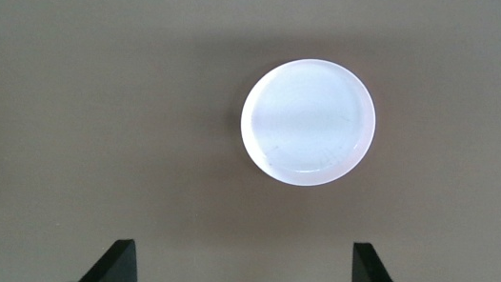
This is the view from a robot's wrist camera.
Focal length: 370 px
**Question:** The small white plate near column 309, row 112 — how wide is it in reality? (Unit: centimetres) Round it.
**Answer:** 18

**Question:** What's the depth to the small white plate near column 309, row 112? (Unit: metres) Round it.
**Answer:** 0.52

